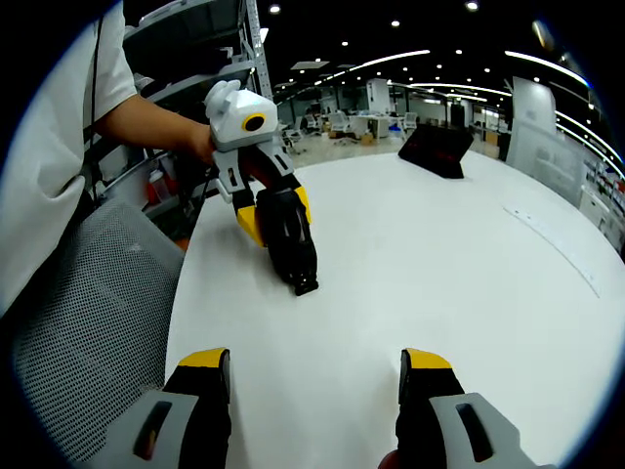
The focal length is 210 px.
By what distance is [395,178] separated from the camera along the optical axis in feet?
1.379

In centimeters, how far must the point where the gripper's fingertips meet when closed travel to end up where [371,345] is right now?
4.4

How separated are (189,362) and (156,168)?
1517 mm

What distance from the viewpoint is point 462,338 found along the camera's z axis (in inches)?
4.93

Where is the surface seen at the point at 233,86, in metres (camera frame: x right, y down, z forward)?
(-0.094, -0.188, 0.171)

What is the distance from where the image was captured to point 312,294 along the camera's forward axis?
0.198m

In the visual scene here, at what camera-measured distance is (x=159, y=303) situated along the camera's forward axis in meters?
0.220

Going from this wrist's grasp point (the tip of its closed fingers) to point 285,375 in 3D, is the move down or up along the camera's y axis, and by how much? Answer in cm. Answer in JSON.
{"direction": "down", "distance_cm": 3.3}

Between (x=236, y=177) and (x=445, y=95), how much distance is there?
21.328 ft

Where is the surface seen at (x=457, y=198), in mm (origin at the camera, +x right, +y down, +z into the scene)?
(264, -92, 309)

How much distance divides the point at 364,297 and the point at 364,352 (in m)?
0.056

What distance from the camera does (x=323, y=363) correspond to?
0.137 meters

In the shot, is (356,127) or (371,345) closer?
(371,345)

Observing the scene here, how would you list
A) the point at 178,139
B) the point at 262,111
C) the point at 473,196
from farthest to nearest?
the point at 473,196 → the point at 178,139 → the point at 262,111

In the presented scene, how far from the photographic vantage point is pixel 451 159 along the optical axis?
389 millimetres

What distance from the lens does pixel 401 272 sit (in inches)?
7.87

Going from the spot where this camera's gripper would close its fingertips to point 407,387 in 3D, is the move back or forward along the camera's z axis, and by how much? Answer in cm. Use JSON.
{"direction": "back", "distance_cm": 5.9}

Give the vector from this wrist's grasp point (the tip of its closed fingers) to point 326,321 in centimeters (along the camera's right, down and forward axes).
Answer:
(0.6, 0.0, 4.2)

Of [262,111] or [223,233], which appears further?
[223,233]

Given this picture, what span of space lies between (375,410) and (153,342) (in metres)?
0.249

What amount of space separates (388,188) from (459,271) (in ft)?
0.820

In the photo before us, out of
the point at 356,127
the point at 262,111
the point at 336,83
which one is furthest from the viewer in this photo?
the point at 336,83

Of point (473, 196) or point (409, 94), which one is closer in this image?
point (473, 196)

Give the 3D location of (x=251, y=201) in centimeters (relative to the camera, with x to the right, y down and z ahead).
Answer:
(-7.1, -5.2, 22.1)

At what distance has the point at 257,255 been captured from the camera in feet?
0.880

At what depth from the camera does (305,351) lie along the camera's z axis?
5.79 inches

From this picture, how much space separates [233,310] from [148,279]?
0.511 feet
